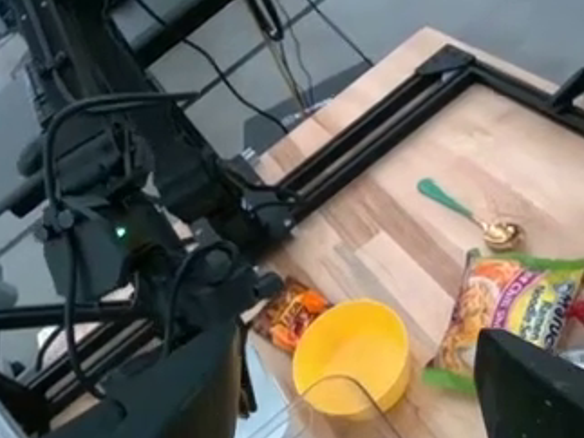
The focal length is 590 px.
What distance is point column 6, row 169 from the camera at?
120.6cm
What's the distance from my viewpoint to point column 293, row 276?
72.1cm
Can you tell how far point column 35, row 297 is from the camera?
248.5cm
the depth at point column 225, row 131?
264.3cm
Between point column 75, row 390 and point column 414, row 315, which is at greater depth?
Point column 75, row 390
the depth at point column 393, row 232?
68.8cm
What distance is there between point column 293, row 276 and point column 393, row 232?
13.3cm
